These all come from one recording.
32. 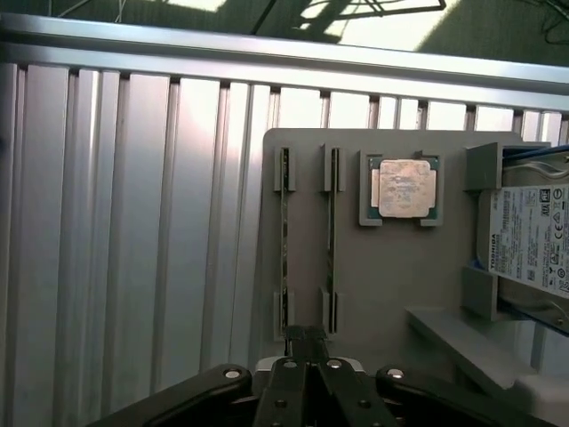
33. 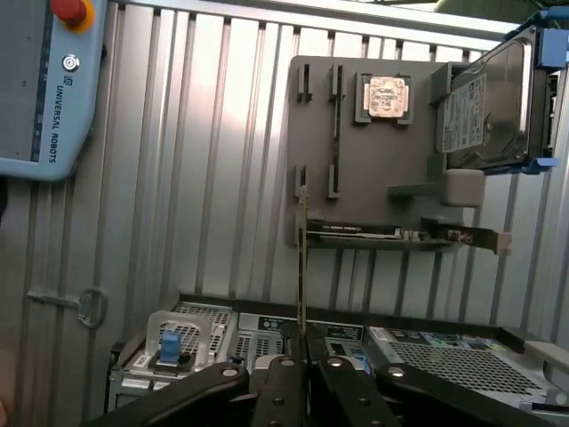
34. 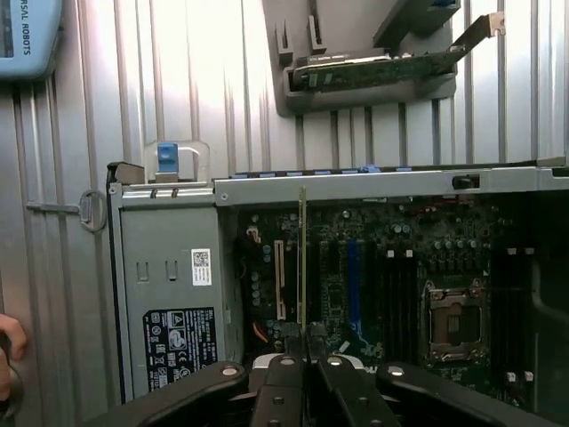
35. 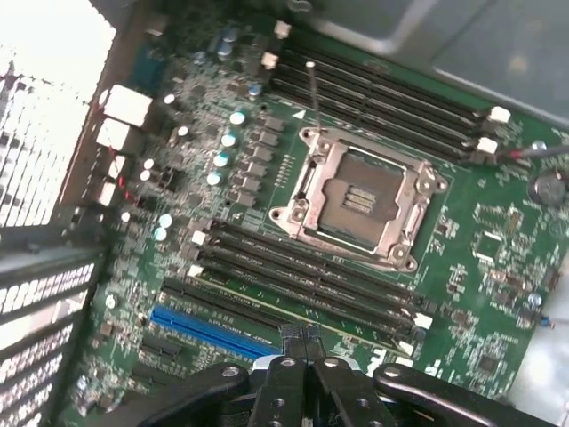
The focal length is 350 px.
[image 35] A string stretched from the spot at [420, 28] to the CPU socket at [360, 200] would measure 10.4 centimeters.
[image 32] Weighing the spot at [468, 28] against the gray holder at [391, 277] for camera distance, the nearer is the gray holder at [391, 277].
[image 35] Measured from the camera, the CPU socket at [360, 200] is 22.9 centimeters away.
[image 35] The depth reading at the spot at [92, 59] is 18.0 centimeters.
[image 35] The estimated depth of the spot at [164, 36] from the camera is 20.7 centimeters.
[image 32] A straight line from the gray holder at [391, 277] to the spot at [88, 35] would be 30.3 centimeters long.
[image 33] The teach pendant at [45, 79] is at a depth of 35.7 centimeters.
